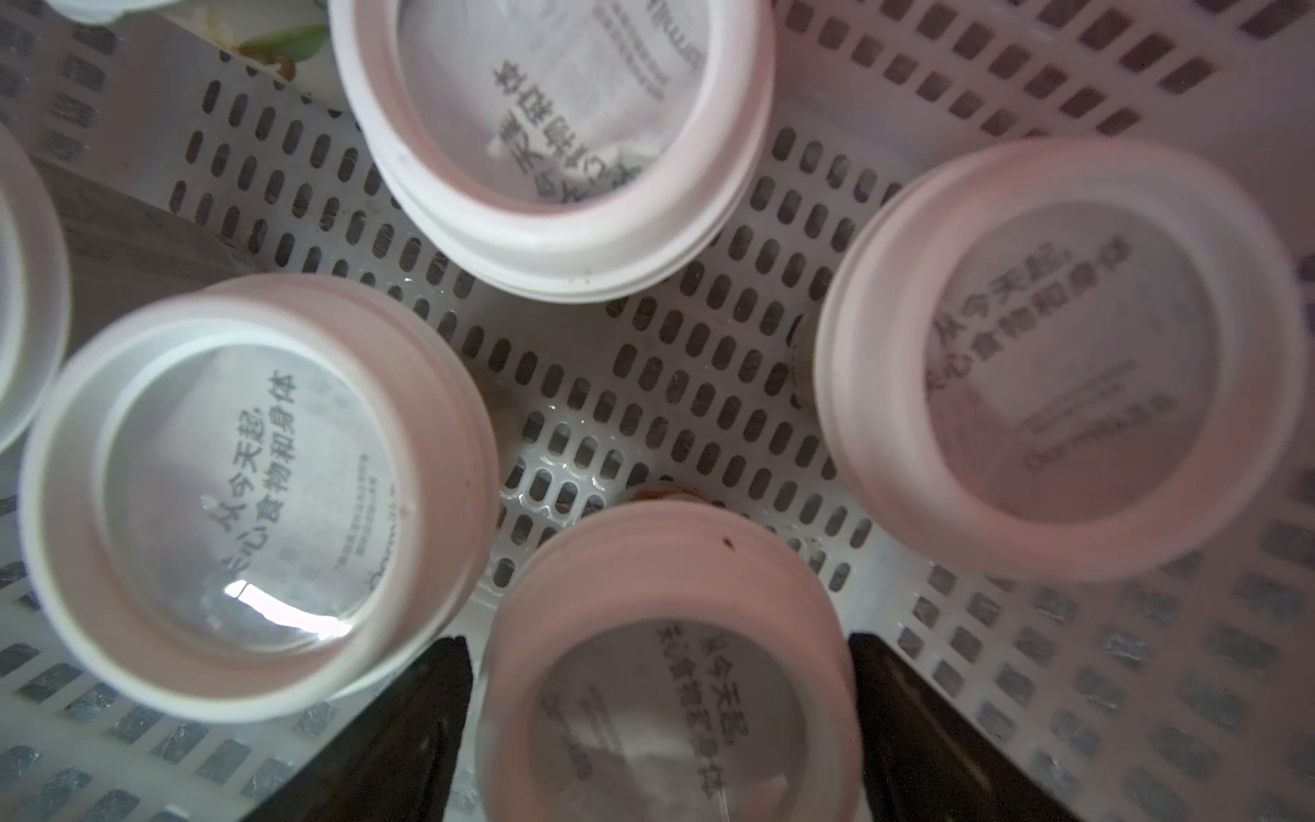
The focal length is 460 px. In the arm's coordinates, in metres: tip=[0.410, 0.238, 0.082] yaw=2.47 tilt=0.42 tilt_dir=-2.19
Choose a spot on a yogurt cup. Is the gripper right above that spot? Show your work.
Yogurt cup: pixel (677, 677)
Going straight down, the gripper lands at: (652, 665)
Error right in the picture ≈ 0.005 m
Error up in the picture ≈ 0.007 m (measured in the arm's xy plane; from this camera angle, the point appears below the landing spot)
Picture right, in the arm's axes = (cos(yaw), sin(yaw)) = (cos(2.47), sin(2.47)) = (-0.783, 0.622)
Picture up, in the arm's axes = (-sin(yaw), cos(yaw)) = (-0.622, -0.783)
Move = error right * picture right + error up * picture up = 0.005 * (-0.783, 0.622) + 0.007 * (-0.622, -0.783) = (-0.008, -0.002) m
Goal = tip + move = (0.410, 0.238) + (-0.008, -0.002) = (0.402, 0.236) m
Length of the move = sqrt((-0.008)^2 + (-0.002)^2) = 0.008 m
Lined up (within 0.02 m)? 0.008 < 0.02, so yes
